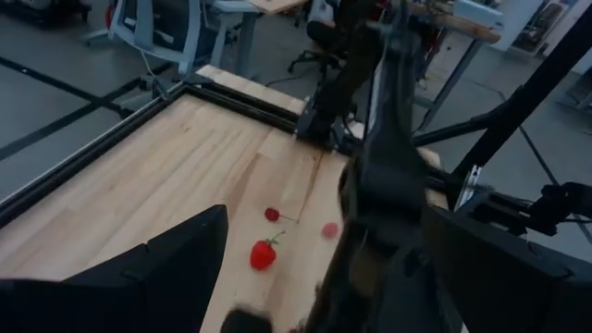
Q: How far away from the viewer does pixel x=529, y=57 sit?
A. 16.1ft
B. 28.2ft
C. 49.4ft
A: A. 16.1ft
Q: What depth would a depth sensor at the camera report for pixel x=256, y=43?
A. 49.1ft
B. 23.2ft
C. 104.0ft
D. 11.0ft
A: D. 11.0ft
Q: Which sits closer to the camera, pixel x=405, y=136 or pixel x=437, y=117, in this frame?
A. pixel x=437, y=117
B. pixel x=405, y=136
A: B. pixel x=405, y=136
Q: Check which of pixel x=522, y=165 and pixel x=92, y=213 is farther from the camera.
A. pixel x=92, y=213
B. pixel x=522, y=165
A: B. pixel x=522, y=165
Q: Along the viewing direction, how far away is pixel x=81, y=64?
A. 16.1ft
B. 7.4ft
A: B. 7.4ft
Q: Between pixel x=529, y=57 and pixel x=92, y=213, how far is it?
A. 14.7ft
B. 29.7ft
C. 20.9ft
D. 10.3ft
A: C. 20.9ft
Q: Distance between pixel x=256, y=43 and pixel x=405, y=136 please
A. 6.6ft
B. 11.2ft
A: B. 11.2ft
